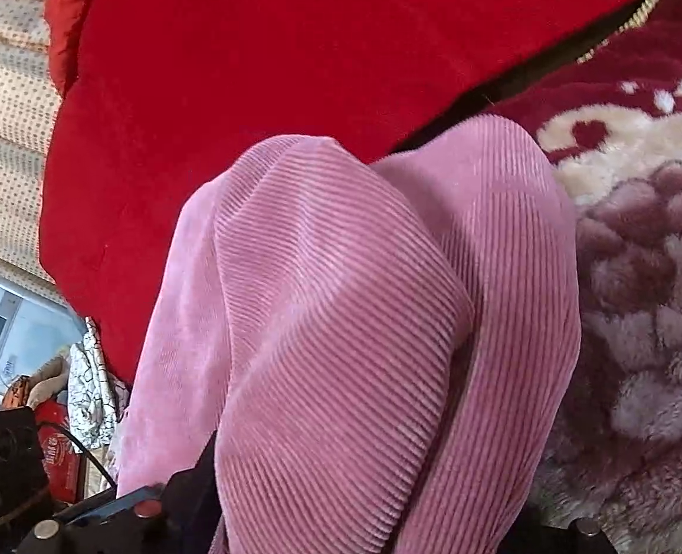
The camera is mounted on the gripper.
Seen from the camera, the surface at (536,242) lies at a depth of 7.7 centimeters.
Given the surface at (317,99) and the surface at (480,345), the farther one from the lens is the surface at (317,99).
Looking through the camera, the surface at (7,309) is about 100.7 centimeters away.
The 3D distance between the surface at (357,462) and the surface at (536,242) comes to 6.3 centimeters.
